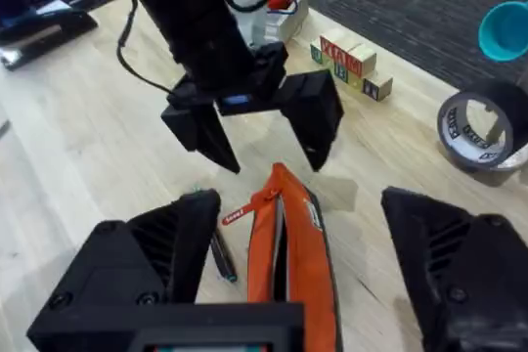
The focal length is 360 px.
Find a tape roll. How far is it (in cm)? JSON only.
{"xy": [500, 94], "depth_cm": 37.4}
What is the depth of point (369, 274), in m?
0.391
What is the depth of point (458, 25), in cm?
203.7
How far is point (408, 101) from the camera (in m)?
0.530
